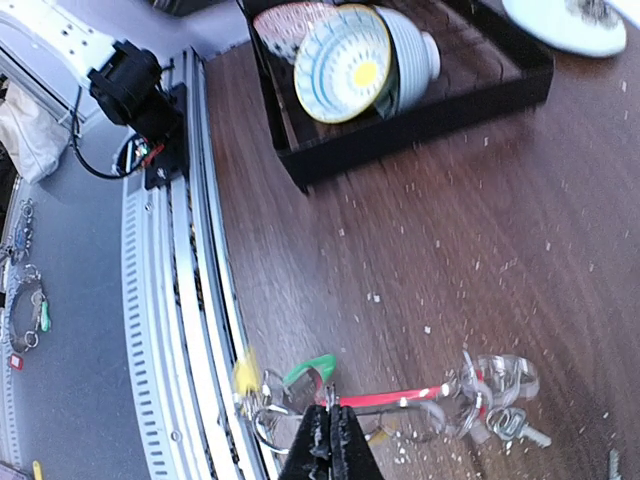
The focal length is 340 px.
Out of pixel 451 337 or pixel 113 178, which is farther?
pixel 113 178

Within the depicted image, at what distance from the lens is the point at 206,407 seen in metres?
0.28

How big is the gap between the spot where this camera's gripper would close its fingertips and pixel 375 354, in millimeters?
183

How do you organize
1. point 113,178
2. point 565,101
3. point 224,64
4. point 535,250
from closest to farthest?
point 535,250, point 565,101, point 113,178, point 224,64

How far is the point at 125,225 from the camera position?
399 millimetres

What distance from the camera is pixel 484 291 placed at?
0.853ft

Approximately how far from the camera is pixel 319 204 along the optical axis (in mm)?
333

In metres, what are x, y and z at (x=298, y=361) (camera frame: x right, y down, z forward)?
(-0.023, 0.107, 0.280)

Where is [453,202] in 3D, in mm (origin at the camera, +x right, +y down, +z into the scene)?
(118, -32, 296)

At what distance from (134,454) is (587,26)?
803 millimetres

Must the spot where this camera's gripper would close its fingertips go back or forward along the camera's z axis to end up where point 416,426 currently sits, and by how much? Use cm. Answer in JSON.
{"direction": "forward", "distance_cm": 14.2}

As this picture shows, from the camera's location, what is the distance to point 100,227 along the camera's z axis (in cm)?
41.5

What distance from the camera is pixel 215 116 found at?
432 millimetres

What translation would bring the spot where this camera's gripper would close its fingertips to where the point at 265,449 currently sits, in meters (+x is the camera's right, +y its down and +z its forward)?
(-0.054, 0.133, 0.166)

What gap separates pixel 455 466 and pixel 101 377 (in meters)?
0.39

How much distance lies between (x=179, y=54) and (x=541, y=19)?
0.61 metres

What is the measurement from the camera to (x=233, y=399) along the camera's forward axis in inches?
11.12

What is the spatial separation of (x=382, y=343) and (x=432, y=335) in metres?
0.04

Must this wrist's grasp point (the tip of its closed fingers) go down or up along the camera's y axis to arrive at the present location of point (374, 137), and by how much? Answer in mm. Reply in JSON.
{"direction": "up", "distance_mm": 139}

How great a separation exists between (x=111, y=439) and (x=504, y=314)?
43.1 centimetres

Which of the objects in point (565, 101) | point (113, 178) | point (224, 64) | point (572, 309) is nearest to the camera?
point (572, 309)

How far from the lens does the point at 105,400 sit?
0.31 meters

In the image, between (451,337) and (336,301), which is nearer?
(451,337)

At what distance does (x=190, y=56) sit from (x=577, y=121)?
60.1 centimetres

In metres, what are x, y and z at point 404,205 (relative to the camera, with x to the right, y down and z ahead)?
(0.074, -0.029, 0.308)

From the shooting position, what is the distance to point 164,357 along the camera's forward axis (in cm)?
31.2

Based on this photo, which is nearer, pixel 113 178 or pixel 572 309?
pixel 572 309
